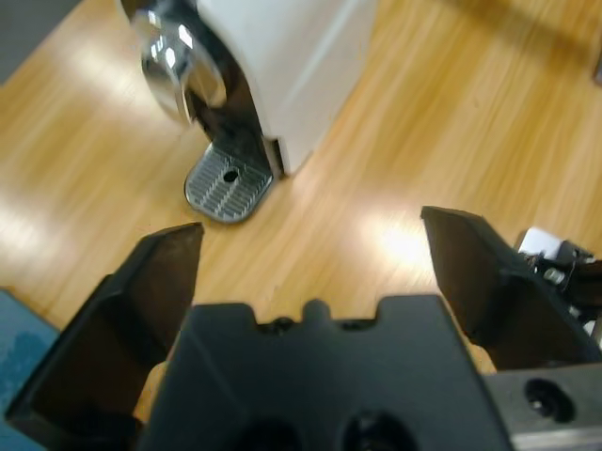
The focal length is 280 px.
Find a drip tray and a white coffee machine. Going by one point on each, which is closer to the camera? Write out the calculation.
Drip tray: at (224, 187), depth ~ 31.4 cm
White coffee machine: at (264, 72), depth ~ 17.1 cm
Comparison: 17.1 < 31.4
Closer to the camera: white coffee machine
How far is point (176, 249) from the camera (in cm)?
9.9
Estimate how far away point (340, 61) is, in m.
0.268
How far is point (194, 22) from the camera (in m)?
0.163
